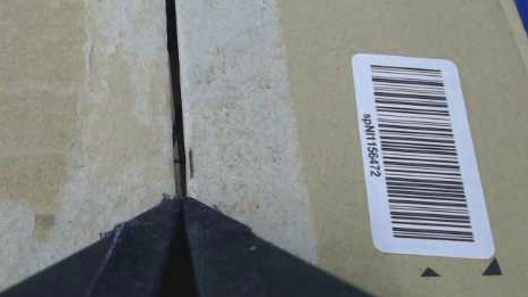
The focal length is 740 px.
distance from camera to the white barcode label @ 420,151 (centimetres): 18.7
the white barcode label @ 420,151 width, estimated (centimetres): 2.9
